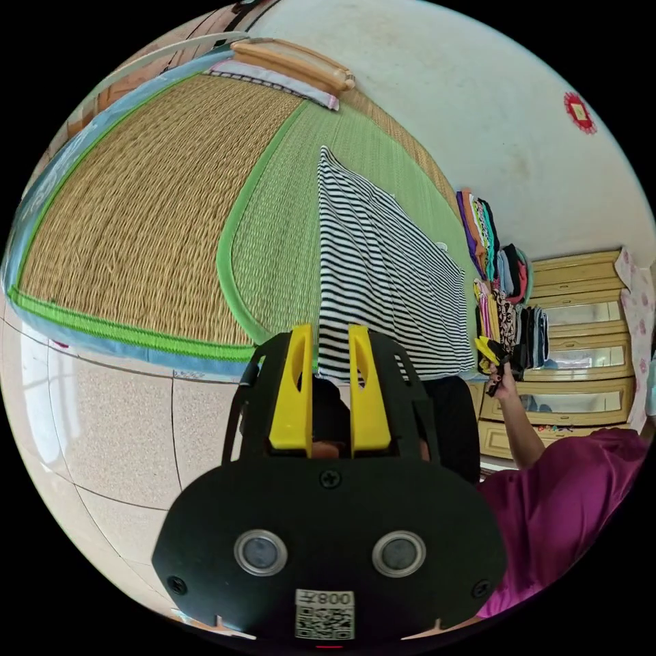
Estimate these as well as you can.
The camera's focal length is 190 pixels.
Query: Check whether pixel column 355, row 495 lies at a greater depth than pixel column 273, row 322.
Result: no
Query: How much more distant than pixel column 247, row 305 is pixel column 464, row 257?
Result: 73.6 centimeters
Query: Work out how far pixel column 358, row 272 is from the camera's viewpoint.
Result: 36.9 centimeters
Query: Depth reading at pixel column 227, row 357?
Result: 23.1 centimeters
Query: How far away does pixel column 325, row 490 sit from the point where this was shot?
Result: 4.4 centimeters
